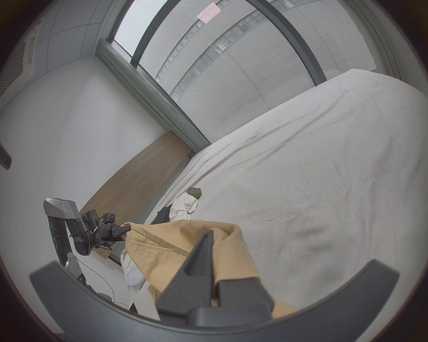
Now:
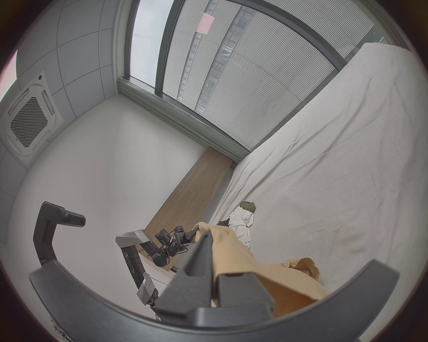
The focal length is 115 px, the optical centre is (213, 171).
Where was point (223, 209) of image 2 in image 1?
[170, 195]
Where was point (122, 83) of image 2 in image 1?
[103, 45]
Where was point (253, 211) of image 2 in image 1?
[198, 197]
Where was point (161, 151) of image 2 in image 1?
[118, 124]
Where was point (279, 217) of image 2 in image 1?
[222, 204]
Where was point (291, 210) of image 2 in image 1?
[237, 196]
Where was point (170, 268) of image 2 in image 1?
[108, 257]
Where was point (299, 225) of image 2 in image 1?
[244, 213]
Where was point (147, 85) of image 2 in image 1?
[126, 53]
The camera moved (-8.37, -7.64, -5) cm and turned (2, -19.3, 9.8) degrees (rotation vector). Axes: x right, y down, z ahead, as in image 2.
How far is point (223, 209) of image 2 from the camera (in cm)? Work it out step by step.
Match in image 1: (170, 195)
Lens distortion: small
Corrected for the turn = (170, 195) rotated by (-2, 19.3, -9.8) degrees = (215, 201)
Shift in x = 215 - 223 = -8 px, too small to triangulate
Estimated depth ~ 103.4 cm
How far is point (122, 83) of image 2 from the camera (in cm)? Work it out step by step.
Match in image 1: (103, 45)
Lens distortion: too large to triangulate
Estimated depth ~ 127.4 cm
